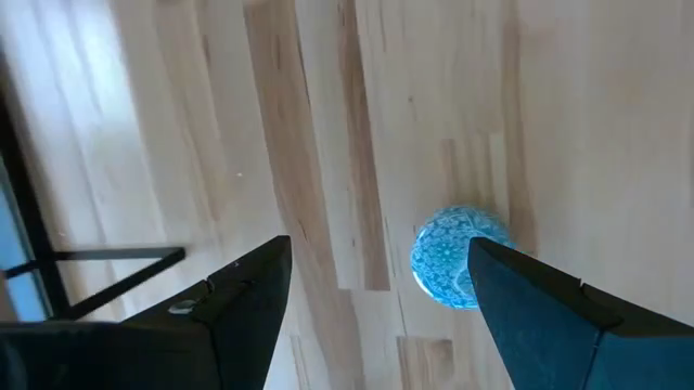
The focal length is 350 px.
What's the along-axis gap between the gripper tips and the pale blue holder located at (458, 258) (centimetres)? Return JSON. Answer: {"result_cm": 10.0}
Tell me the sideways offset of the pale blue holder located at (458, 258) relative to the end effector. I need it in centimetres. Return JSON. Count left as positive. Answer: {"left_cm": -5.8}
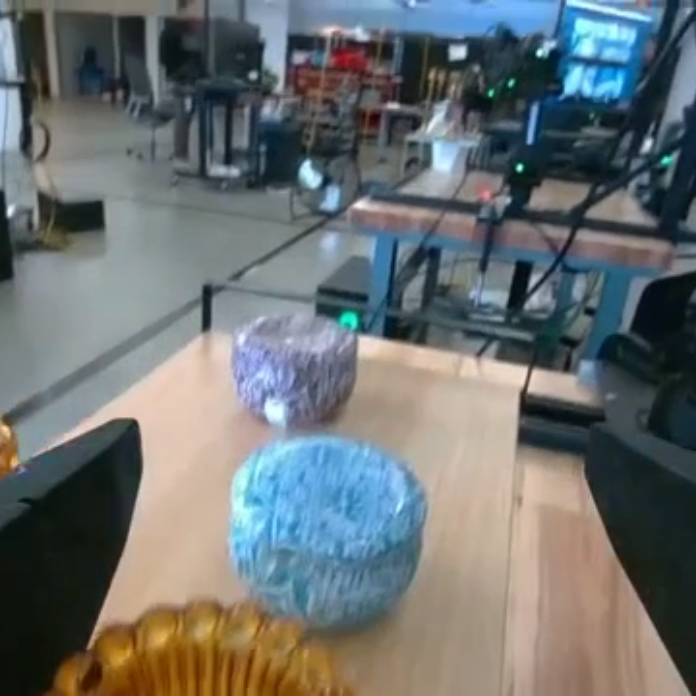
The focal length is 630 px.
What's the along-axis gap between the gripper tips and the blue holder located at (327, 526) (centimetres)? Return JSON. Answer: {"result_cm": 5.9}
Tell me the sideways offset of the blue holder located at (327, 526) relative to the end effector. I need it in centimetres. Return JSON. Use signs: + is left. Answer: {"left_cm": 0.7}
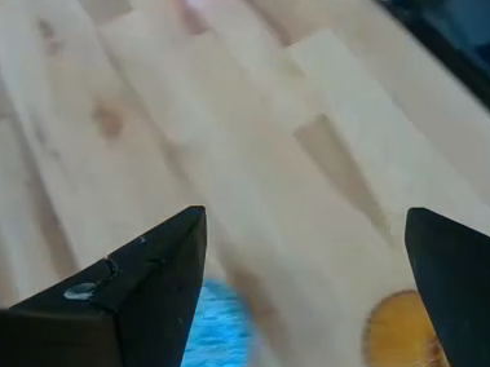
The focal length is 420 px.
What's the along-axis gap between the gripper tips and the amber holder located at (404, 339) (centimetres)? Return JSON. Answer: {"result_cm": 12.9}
Tell me the sideways offset of the blue holder located at (210, 332) relative to the end effector. I need it in centimetres. Return JSON. Use signs: + is left. Answer: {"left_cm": 4.8}
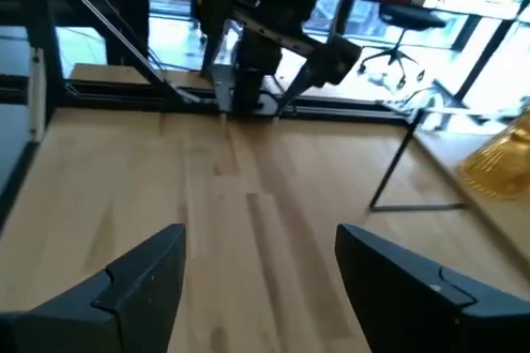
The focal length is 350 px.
What's the along-axis gap between the gripper tips and the amber holders located at (517, 155) (centimetres)? Return JSON. Answer: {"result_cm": 26.0}
Tell me the sideways offset of the amber holders located at (517, 155) relative to the end effector. I need it in centimetres. Return JSON. Positive means left. Answer: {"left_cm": -29.4}
